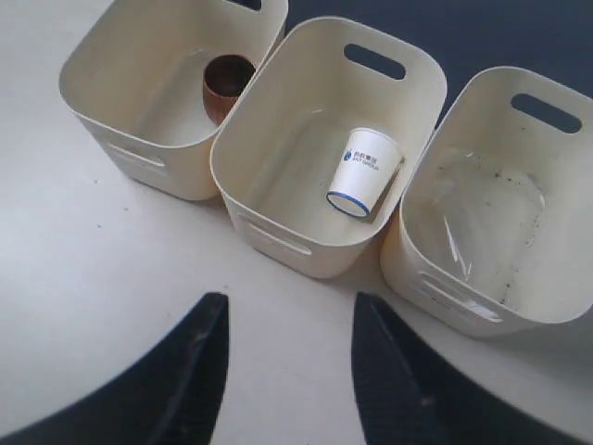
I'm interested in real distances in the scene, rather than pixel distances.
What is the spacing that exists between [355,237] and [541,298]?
0.654ft

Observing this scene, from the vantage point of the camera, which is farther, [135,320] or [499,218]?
[499,218]

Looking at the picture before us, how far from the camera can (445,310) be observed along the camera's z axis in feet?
1.524

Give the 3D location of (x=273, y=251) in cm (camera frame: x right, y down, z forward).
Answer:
(-2.3, 5.3, 49.4)

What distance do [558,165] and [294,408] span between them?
0.401 meters

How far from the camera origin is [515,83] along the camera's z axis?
0.488m

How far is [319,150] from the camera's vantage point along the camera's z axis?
590 mm

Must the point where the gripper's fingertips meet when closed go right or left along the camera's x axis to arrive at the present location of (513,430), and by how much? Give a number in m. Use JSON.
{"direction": "right", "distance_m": 0.030}

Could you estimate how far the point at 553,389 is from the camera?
0.480m

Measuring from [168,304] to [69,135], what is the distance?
265 millimetres

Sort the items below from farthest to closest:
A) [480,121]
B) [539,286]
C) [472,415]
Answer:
1. [480,121]
2. [539,286]
3. [472,415]

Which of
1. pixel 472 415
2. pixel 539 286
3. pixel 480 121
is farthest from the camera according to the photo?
pixel 480 121

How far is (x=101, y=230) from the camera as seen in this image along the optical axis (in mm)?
542

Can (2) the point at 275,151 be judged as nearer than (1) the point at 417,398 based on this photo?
No

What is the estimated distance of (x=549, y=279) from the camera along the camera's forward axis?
18.42 inches

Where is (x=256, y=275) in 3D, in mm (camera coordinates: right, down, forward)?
(-45, 84, 523)

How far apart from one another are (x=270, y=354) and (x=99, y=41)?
0.381 metres

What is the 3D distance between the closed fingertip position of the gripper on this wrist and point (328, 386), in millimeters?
391

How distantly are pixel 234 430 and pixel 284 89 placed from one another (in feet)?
1.206

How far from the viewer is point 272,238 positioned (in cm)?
44.3

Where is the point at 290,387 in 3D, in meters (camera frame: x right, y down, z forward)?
(-0.005, 0.191, 0.474)

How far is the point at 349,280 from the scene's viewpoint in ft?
1.720

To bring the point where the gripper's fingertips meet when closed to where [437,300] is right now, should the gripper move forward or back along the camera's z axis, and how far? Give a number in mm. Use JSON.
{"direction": "forward", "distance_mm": 332}

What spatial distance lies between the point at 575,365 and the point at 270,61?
17.90 inches

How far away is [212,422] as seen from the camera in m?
0.102

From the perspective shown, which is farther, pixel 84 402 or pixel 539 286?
pixel 539 286

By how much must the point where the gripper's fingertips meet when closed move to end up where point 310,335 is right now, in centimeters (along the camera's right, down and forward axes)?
(1.7, 11.2, 37.7)
